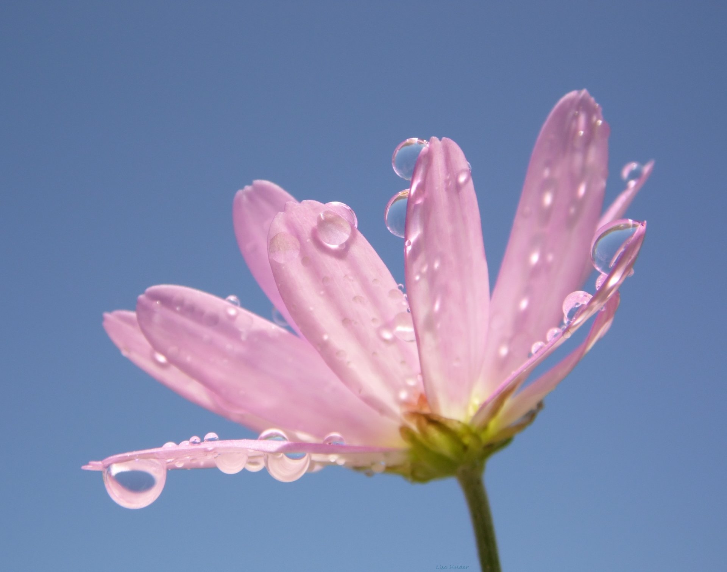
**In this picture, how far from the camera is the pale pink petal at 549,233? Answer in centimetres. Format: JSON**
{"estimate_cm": 5}

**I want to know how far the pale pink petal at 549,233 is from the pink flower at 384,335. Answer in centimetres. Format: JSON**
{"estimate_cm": 1}

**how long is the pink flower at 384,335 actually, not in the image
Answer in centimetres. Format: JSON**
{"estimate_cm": 3}

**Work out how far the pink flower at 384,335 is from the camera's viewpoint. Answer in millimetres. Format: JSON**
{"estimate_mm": 49}

